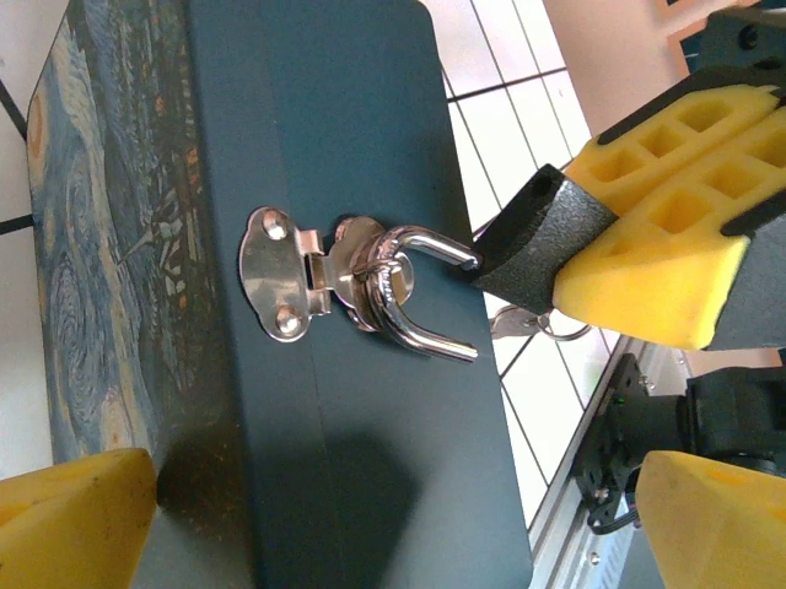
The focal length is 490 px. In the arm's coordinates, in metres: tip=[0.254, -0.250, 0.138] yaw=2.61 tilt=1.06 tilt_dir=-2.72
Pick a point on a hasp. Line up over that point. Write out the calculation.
Hasp: at (280, 288)
Going straight down, the gripper lands at: (397, 474)
Offset right in the picture ≈ -0.031 m
Offset up in the picture ≈ 0.029 m
Picture right, in the arm's axes = (cos(yaw), sin(yaw)) = (cos(2.61), sin(2.61)) = (-0.862, 0.507)
Picture up, in the arm's axes = (-sin(yaw), cos(yaw)) = (-0.507, -0.862)
Move = offset right * picture right + offset up * picture up = -0.031 * (-0.862, 0.507) + 0.029 * (-0.507, -0.862) = (0.012, -0.041) m
Target = tip + move = (0.254, -0.250) + (0.012, -0.041) = (0.266, -0.291) m
Length of the move = sqrt(0.012^2 + (-0.041)^2) = 0.043 m
Lined up to begin with (within 0.02 m)? 0.043 >= 0.02, so no
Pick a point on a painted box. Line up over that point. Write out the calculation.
Painted box: at (332, 98)
Going straight down, the gripper lands at: (397, 474)
Offset right in the picture ≈ -0.023 m
Offset up in the picture ≈ 0.074 m
Picture right, in the arm's axes = (cos(yaw), sin(yaw)) = (cos(2.61), sin(2.61)) = (-0.862, 0.507)
Picture up, in the arm's axes = (-sin(yaw), cos(yaw)) = (-0.507, -0.862)
Move = offset right * picture right + offset up * picture up = -0.023 * (-0.862, 0.507) + 0.074 * (-0.507, -0.862) = (-0.018, -0.075) m
Target = tip + move = (0.254, -0.250) + (-0.018, -0.075) = (0.236, -0.325) m
Length of the move = sqrt((-0.018)^2 + (-0.075)^2) = 0.077 m
Lined up to begin with (within 0.02 m)? 0.077 >= 0.02, so no
